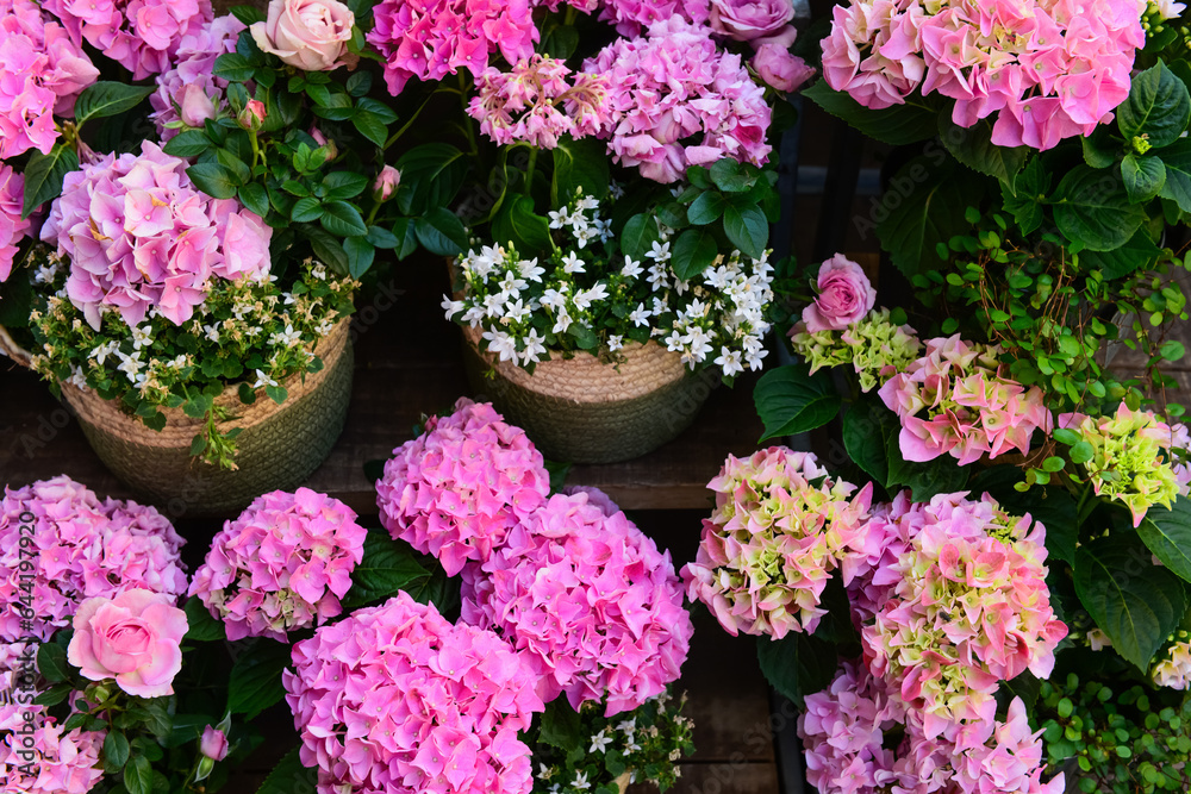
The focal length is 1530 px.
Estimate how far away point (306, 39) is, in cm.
104.0
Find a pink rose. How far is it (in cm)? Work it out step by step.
Location: (130, 642)
Edges: (74, 629), (181, 652)
Span in the image = √((181 − 74)² + (652 − 629)²) = 109 px
Physical span ≈ 7.6 cm
Distance = focal length × physical span / span in the image = 1530 × 7.6 / 109 = 106.7 cm
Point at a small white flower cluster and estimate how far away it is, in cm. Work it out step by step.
Location: (613, 298)
Edges: (444, 298), (764, 310)
Span in the image = √((764 − 444)² + (310 − 298)²) = 320 px
Physical span ≈ 24.2 cm
Distance = focal length × physical span / span in the image = 1530 × 24.2 / 320 = 115.7 cm
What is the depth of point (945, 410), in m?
1.09
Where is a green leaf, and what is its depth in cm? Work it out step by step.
Location: (877, 120)
Edges: (802, 93), (934, 133)
Span in the image = √((934 − 802)² + (133 − 93)²) = 138 px
Physical span ≈ 9.7 cm
Distance = focal length × physical span / span in the image = 1530 × 9.7 / 138 = 107.5 cm
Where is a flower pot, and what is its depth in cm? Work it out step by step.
Location: (592, 399)
Edges: (473, 389), (699, 406)
Span in the image = √((699 − 473)² + (406 − 389)²) = 227 px
Physical span ≈ 18.3 cm
Distance = focal length × physical span / span in the image = 1530 × 18.3 / 227 = 123.3 cm
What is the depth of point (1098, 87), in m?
0.98
